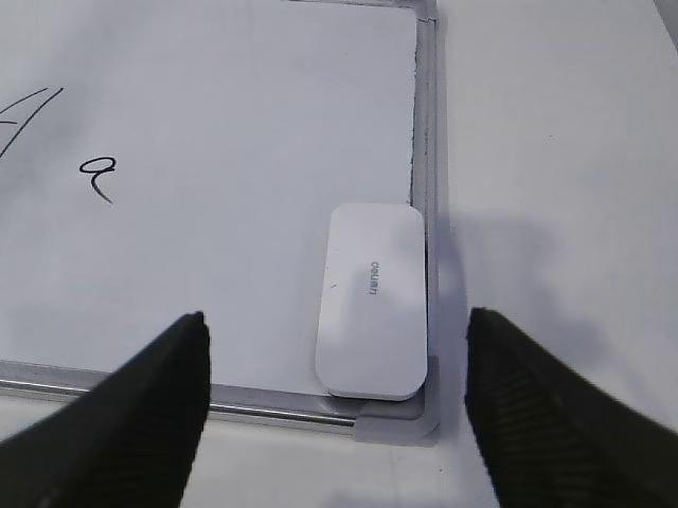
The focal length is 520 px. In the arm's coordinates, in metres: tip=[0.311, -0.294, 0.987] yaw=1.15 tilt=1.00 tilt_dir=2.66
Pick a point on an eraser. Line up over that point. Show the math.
Eraser: at (373, 302)
Spot straight below the gripper: (299, 476)
Gap right in the picture: about 0.039 m
Gap up in the picture: about 0.087 m
Picture right, in the arm's axes = (cos(yaw), sin(yaw)) = (cos(1.15), sin(1.15)) = (0.408, 0.913)
Picture up, in the arm's axes = (-sin(yaw), cos(yaw)) = (-0.913, 0.408)
Move = gap right * picture right + gap up * picture up = 0.039 * (0.408, 0.913) + 0.087 * (-0.913, 0.408) = (-0.064, 0.071) m
New position = tip + move = (0.311, -0.294) + (-0.064, 0.071) = (0.247, -0.223) m
Distance to move = sqrt((-0.064)^2 + 0.071^2) = 0.096 m
Lined up before the move (within 0.02 m)? 0.096 >= 0.02, so no
